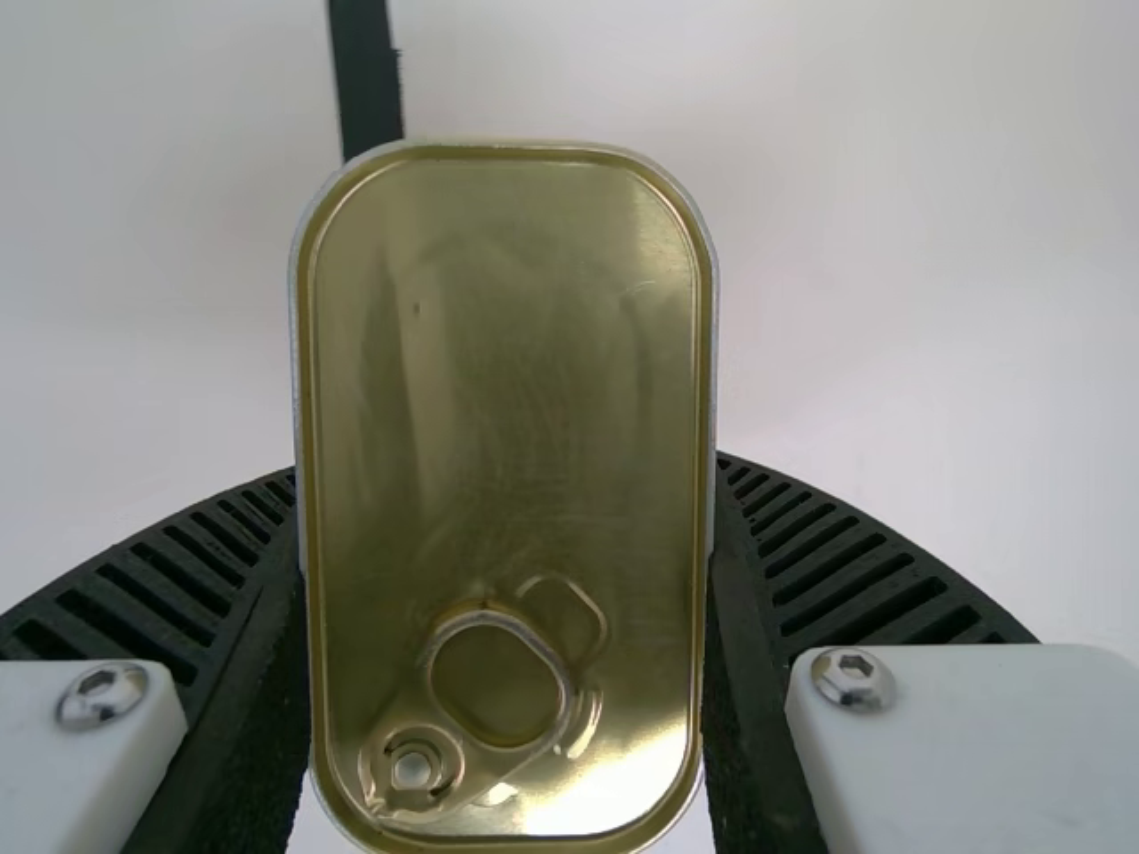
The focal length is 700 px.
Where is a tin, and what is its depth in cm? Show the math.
Pixel: (499, 410)
Edges: (298, 498), (712, 498)
Apparent size = 712 - 298 = 414 px
Physical size ≈ 5.2 cm
Distance from the camera = focal length × physical size / apparent size = 700 × 5.2 / 414 = 8.8 cm
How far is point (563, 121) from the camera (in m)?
0.22
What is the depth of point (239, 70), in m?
0.21
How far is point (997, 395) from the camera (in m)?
0.23
